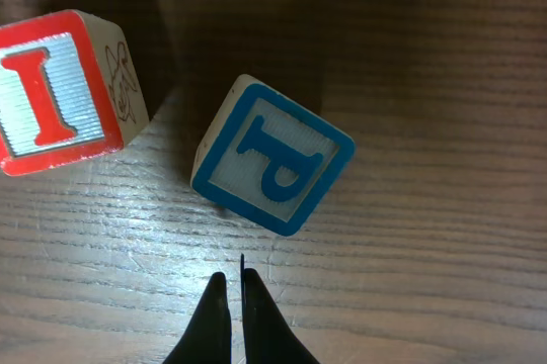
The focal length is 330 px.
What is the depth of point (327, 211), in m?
0.114
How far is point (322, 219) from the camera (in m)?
0.115
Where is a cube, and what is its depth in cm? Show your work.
Location: (274, 153)
Edges: (236, 212), (301, 106)
Span in pixels = sqrt((301 - 236)**2 + (212 - 106)**2) = 124 px
Physical span ~ 2.9 cm
Depth = focal length * physical span / span in pixels = 330 * 2.9 / 124 = 7.7 cm
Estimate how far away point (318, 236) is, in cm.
11.7
